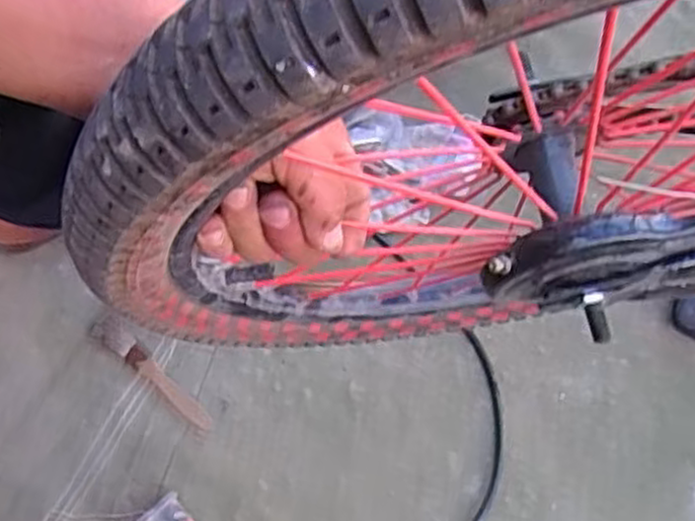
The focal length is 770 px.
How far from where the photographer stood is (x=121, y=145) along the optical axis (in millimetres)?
255

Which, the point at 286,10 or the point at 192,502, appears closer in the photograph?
the point at 286,10

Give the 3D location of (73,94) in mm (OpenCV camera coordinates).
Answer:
(-119, -73, 326)

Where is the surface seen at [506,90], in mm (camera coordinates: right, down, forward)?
(86, -92, 422)

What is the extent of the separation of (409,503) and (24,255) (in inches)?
18.35

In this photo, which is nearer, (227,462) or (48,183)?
(48,183)

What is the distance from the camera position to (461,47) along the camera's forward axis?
214mm

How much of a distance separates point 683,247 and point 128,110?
27.2cm

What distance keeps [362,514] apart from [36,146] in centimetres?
44.4

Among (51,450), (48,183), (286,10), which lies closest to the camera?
(286,10)

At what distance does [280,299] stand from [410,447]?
295mm

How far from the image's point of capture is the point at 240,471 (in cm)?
73.5

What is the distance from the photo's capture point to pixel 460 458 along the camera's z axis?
748 millimetres

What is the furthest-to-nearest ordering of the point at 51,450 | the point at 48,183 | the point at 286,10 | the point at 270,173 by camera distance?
1. the point at 51,450
2. the point at 48,183
3. the point at 270,173
4. the point at 286,10

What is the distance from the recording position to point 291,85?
0.703 feet

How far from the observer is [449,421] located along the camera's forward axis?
75.8 centimetres

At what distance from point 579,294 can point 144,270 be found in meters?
0.22

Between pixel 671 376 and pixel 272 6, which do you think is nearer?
pixel 272 6

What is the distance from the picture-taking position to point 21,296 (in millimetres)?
774

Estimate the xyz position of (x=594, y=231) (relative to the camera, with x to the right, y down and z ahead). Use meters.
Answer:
(0.115, -0.014, 0.369)

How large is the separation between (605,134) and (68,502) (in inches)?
22.96

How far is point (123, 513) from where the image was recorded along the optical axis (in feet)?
2.35

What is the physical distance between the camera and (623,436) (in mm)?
766
